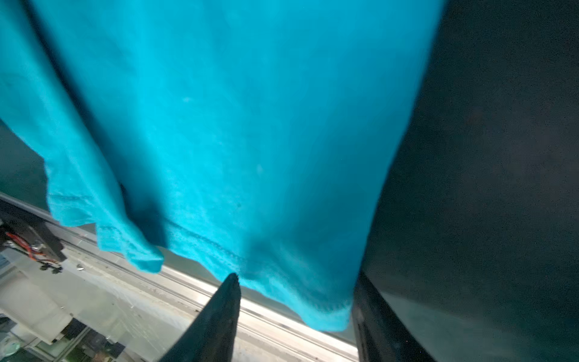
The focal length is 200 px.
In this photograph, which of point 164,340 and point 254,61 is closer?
point 254,61

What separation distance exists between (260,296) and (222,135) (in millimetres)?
111

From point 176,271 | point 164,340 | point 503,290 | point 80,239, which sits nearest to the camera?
point 503,290

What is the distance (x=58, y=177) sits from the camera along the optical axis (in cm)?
11.4

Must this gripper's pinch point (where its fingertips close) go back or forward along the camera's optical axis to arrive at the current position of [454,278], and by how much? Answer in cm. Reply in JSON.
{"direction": "back", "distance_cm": 1.8}

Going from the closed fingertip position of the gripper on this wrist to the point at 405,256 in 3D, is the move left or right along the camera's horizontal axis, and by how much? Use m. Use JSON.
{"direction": "right", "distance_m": 0.045}

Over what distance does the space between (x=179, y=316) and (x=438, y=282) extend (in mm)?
245

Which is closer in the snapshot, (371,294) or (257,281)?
(371,294)

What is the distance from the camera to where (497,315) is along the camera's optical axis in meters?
0.077

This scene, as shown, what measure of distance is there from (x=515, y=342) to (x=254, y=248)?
11.2 centimetres

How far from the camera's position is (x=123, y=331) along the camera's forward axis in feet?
1.311

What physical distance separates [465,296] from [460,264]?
1.7 cm

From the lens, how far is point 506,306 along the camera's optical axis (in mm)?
74

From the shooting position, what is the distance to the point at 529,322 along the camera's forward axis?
0.243ft

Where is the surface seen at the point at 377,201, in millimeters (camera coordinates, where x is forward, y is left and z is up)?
(71, -31, -10)

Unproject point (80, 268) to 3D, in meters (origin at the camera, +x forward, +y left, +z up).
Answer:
(0.245, 0.254, -0.113)

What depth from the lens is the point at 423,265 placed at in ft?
0.255

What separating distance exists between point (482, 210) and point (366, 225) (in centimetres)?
3.4

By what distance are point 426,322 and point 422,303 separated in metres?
0.014

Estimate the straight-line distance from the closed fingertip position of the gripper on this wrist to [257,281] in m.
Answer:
0.022

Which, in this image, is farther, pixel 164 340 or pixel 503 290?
pixel 164 340

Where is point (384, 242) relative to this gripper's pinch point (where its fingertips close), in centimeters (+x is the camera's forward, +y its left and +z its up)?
(-1.5, -3.8, 2.4)

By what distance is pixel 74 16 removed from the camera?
2.47 inches

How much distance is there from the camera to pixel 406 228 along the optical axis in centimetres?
7.2

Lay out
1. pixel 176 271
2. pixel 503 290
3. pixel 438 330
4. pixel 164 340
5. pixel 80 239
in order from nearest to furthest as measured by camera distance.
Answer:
1. pixel 503 290
2. pixel 438 330
3. pixel 176 271
4. pixel 80 239
5. pixel 164 340

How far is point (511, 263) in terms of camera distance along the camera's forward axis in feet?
0.215

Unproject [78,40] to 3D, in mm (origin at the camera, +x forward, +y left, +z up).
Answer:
(66, 69, 39)
